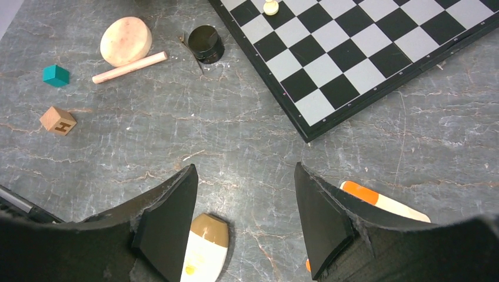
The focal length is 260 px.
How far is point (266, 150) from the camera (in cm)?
33.2
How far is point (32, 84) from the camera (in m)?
0.453
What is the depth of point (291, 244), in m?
0.297
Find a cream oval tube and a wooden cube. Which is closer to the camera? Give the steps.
Cream oval tube: pixel (208, 234), depth ~ 29.6 cm
Wooden cube: pixel (57, 121), depth ~ 38.2 cm
Compare the depths: 29.6 < 38.2
Closer to the camera: cream oval tube
